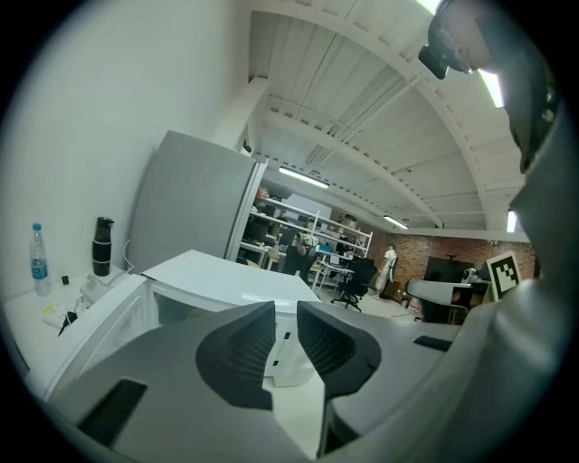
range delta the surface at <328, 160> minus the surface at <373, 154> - 2.2 feet
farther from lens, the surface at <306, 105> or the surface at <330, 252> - The surface at <330, 252>
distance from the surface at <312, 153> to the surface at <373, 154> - 3.9 feet
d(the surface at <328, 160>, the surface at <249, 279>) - 9.6 feet
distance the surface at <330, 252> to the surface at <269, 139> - 10.0 feet
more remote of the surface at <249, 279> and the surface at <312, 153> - The surface at <312, 153>
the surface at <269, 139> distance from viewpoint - 8.2 feet
